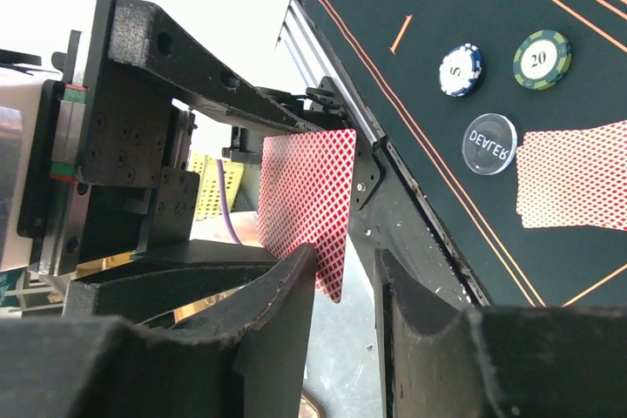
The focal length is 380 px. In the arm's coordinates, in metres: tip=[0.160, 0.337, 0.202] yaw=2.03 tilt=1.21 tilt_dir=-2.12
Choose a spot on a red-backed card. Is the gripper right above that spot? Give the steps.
Red-backed card: pixel (306, 158)
Going straight down, the gripper lands at: (572, 237)
Offset right in the picture ≈ -0.022 m
Offset up in the picture ≈ 0.040 m
Picture right, in the arm's axes = (cos(yaw), sin(yaw)) = (cos(2.03), sin(2.03)) = (-0.443, 0.896)
Picture up, in the arm's axes = (-sin(yaw), cos(yaw)) = (-0.896, -0.443)
Move = offset right · picture right + offset up · picture up = -0.022 · (-0.443, 0.896) + 0.040 · (-0.896, -0.443) = (-0.026, -0.037) m
New position = tip + move = (0.160, 0.337) + (-0.026, -0.037) = (0.134, 0.300) m
Length of the move = √((-0.026)² + (-0.037)²) = 0.045 m
Lined up (within 0.02 m)? 0.045 ≥ 0.02, so no
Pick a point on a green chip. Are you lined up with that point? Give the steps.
Green chip: pixel (542, 57)
Going straight down, the gripper lands at: (572, 237)
Offset right in the picture ≈ -0.011 m
Offset up in the picture ≈ 0.127 m
Picture right, in the arm's axes = (cos(yaw), sin(yaw)) = (cos(2.03), sin(2.03)) = (-0.443, 0.896)
Picture up, in the arm's axes = (-sin(yaw), cos(yaw)) = (-0.896, -0.443)
Move = offset right · picture right + offset up · picture up = -0.011 · (-0.443, 0.896) + 0.127 · (-0.896, -0.443) = (-0.109, -0.066) m
New position = tip + move = (0.160, 0.337) + (-0.109, -0.066) = (0.051, 0.271) m
Length of the move = √((-0.109)² + (-0.066)²) = 0.127 m
Lined up (within 0.02 m)? 0.127 ≥ 0.02, so no
